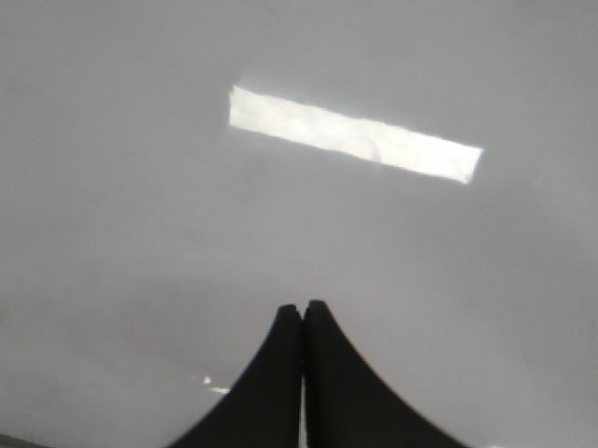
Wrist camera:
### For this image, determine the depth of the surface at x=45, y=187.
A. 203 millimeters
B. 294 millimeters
A.

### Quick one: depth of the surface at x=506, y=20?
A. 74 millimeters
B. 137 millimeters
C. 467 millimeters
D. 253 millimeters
D.

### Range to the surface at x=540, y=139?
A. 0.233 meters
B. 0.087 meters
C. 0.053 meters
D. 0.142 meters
A.

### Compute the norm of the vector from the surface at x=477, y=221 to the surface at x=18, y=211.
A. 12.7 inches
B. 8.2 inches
B.

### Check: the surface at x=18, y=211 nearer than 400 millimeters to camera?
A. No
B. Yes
B.

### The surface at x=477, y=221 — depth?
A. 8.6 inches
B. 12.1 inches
A.

